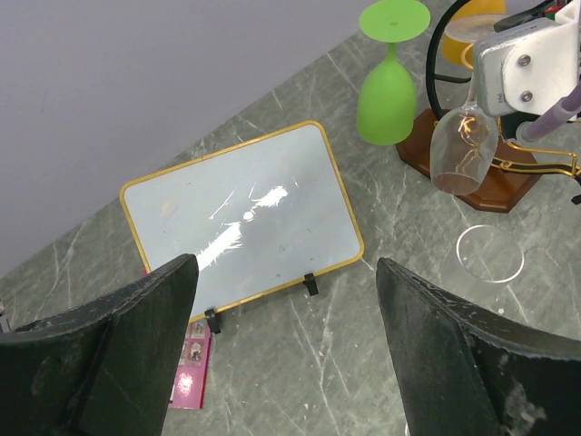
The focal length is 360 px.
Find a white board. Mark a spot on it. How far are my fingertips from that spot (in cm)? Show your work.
Where the fingertips would meet: at (292, 265), depth: about 14.9 cm
White board: at (259, 208), depth: about 49.9 cm
Forward = object depth - fingertip depth = 49.9 - 14.9 = 35.0 cm
Right of the fingertips: about -4.4 cm
Down from the fingertips: about -3.5 cm
Distance = sqrt(forward^2 + right^2 + down^2) = sqrt(35.0^2 + (-4.4)^2 + (-3.5)^2) = 35.4 cm
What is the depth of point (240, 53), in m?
0.63
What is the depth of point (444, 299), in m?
0.10
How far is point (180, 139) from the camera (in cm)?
67.1
